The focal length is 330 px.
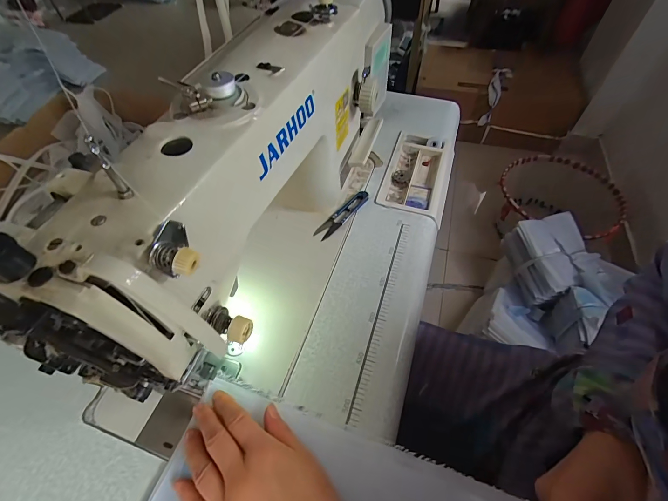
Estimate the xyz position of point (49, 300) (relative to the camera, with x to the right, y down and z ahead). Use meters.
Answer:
(-0.136, 0.024, 0.156)

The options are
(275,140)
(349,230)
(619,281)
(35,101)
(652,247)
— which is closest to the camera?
(275,140)

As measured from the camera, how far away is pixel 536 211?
4.855 feet

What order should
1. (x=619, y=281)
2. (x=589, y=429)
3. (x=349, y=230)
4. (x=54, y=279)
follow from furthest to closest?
(x=619, y=281), (x=349, y=230), (x=589, y=429), (x=54, y=279)

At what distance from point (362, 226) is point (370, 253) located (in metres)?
0.046

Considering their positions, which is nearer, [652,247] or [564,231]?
[564,231]

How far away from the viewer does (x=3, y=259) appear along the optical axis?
0.156 meters

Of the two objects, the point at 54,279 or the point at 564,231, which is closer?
the point at 54,279

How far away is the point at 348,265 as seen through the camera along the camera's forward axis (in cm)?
42.4

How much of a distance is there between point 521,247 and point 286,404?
3.084ft

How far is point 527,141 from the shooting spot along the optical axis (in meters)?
1.706

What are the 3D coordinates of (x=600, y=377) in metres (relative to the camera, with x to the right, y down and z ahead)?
(0.271, 0.130, 0.332)

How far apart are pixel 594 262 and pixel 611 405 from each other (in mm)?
805

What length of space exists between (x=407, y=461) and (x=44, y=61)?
9.598 ft

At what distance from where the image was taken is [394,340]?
0.368m

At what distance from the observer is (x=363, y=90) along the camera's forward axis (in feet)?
1.309

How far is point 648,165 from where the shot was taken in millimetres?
1144

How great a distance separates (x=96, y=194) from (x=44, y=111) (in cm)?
107.1

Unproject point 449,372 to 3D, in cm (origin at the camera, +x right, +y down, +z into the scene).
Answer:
(18.0, 19.0, 50.7)

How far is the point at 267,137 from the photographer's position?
0.259 meters

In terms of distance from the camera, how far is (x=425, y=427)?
1.542 feet

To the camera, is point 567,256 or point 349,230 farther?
point 567,256

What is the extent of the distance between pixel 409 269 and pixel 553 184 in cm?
133.3
